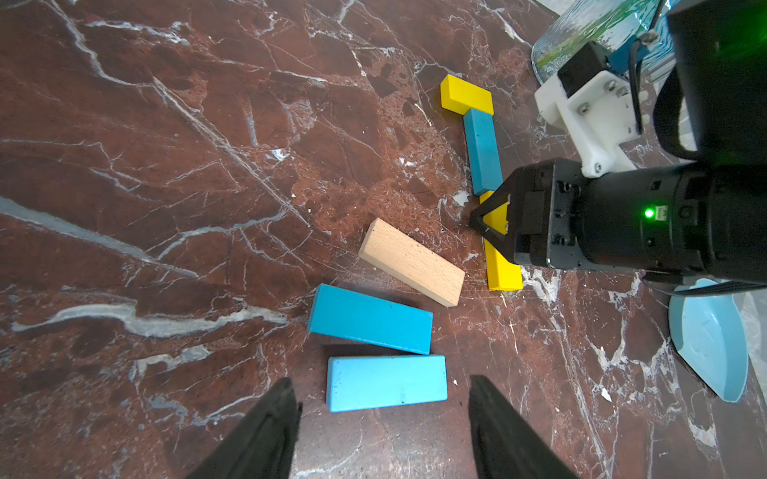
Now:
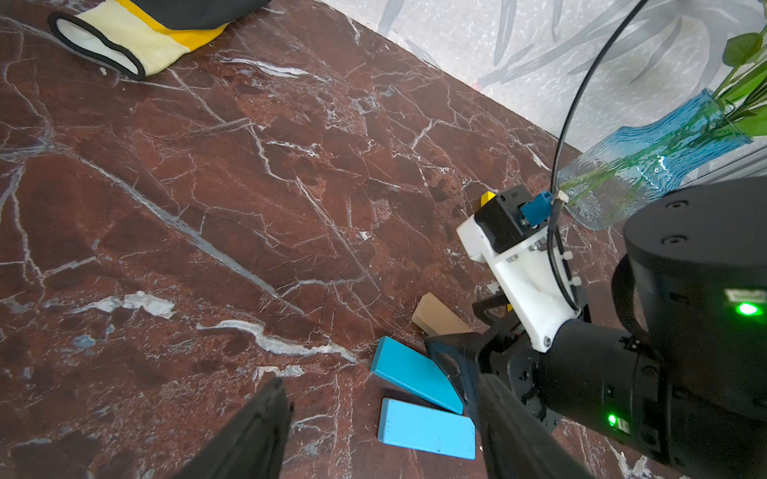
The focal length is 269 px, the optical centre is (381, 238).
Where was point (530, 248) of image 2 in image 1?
moved
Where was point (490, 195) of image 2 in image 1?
[451, 80]
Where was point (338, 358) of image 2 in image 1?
[260, 323]
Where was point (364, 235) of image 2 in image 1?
[279, 154]
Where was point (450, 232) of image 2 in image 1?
[402, 136]
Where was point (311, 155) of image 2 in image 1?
[175, 41]
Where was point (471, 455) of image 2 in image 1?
[443, 396]
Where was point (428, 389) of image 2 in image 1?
[386, 334]
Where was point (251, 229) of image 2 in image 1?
[86, 168]
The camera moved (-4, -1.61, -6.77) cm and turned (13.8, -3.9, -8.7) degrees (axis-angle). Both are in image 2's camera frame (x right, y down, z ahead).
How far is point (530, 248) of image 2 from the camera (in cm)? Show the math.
Match in image 1: it moved, so can't triangulate
Depth by eye ≈ 18.0 cm
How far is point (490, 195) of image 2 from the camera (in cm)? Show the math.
Match in image 1: (451, 80)
Lens distortion: small, but non-square pixels can throw off triangulation
Depth by eye ≈ 38.0 cm
